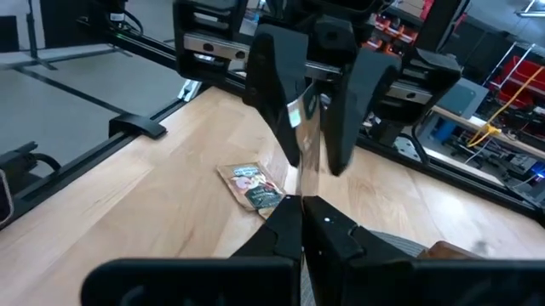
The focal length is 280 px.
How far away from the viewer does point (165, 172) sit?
290 millimetres

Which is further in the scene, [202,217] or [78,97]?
[78,97]

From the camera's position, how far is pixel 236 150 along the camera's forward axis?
376 millimetres

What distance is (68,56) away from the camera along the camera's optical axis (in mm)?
2170

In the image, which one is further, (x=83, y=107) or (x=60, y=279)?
(x=83, y=107)

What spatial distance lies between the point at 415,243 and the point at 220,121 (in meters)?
0.318

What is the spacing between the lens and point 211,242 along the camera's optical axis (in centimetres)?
23.7

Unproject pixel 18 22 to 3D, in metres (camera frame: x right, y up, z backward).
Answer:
(-1.633, 0.854, -1.762)

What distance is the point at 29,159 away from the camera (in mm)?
207

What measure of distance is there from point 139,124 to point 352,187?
0.300m

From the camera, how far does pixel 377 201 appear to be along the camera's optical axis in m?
0.399

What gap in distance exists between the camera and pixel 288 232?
0.072 metres

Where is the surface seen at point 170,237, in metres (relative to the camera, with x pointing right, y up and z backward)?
(-0.085, -0.067, -0.227)

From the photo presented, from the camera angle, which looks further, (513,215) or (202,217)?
(513,215)

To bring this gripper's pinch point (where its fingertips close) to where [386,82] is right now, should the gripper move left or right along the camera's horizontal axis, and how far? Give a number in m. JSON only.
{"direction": "right", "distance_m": 0.058}

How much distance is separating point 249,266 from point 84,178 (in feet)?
0.874

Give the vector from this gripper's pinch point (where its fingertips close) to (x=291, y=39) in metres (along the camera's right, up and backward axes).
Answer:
(-0.001, 0.084, -0.046)

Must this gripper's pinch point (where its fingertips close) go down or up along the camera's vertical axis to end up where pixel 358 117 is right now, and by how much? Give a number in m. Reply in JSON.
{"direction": "up", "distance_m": 0.038}

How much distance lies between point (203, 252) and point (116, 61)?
2.721 meters

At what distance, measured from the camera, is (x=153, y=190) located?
10.33 inches

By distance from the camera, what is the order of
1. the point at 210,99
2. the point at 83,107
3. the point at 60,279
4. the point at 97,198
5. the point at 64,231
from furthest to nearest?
the point at 83,107, the point at 210,99, the point at 97,198, the point at 64,231, the point at 60,279

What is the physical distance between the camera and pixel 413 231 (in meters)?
0.367

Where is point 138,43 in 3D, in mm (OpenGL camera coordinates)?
(-265, 220, -538)

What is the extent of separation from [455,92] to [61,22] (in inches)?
111.64

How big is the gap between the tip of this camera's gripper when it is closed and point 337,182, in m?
0.307

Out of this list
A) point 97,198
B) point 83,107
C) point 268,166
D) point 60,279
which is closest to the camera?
point 60,279

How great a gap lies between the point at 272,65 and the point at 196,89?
13.25 inches
